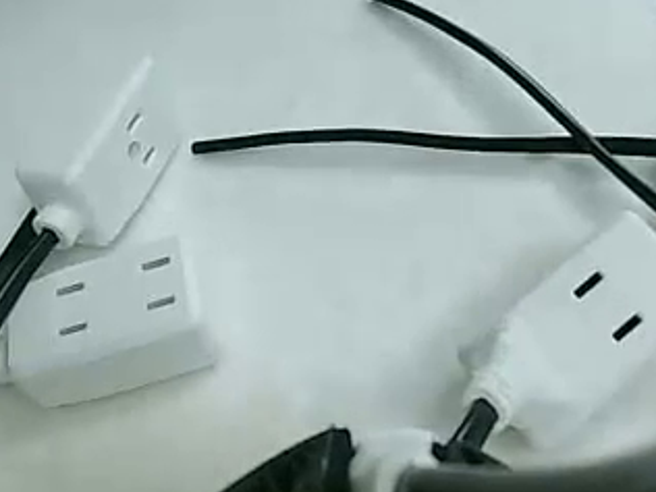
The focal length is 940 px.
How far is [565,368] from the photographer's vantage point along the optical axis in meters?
0.184

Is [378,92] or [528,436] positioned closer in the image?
[528,436]

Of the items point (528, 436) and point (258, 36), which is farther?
point (258, 36)

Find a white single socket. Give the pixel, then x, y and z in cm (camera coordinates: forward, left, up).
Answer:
[600, 314], at (18.8, -5.6, -1.4)

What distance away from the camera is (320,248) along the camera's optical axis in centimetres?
24.8

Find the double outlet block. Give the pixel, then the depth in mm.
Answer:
(106, 320), 229 mm

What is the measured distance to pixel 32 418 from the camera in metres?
0.241

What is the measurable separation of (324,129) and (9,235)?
9.4 centimetres

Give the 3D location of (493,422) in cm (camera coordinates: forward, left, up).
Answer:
(17.6, -3.1, -3.4)

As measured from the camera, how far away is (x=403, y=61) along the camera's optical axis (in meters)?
0.277

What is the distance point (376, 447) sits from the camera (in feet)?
0.417

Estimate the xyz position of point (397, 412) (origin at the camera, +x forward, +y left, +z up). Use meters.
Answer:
(0.218, -0.016, -0.039)

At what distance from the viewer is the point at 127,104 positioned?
0.836 ft

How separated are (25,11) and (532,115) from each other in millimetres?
176

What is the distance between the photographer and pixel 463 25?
0.279 meters

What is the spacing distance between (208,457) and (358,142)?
3.79 inches

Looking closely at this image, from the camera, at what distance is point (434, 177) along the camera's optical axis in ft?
0.828

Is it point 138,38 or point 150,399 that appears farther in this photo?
point 138,38

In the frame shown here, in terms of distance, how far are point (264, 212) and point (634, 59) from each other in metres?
0.110
